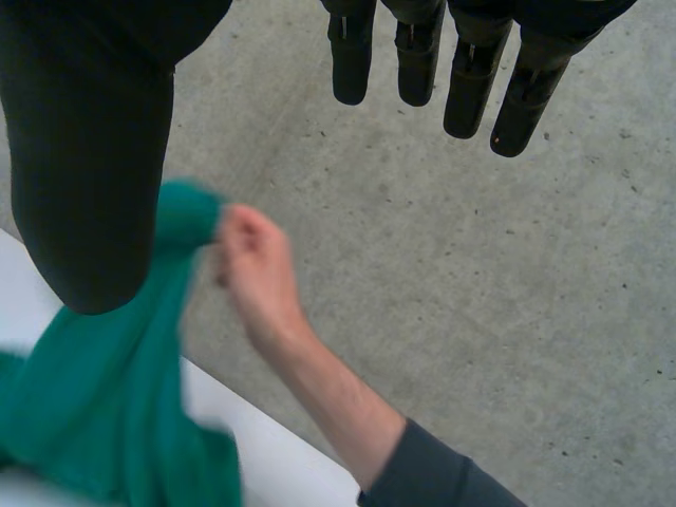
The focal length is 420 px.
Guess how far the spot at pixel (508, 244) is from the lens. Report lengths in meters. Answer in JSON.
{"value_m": 0.624}
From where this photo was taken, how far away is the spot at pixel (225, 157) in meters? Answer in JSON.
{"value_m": 0.676}
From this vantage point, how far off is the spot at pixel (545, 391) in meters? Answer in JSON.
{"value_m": 0.619}
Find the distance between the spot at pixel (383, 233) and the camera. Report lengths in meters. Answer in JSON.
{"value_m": 0.646}
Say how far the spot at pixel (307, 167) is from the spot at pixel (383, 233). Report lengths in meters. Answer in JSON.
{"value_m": 0.160}
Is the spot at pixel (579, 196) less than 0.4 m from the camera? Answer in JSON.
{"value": false}
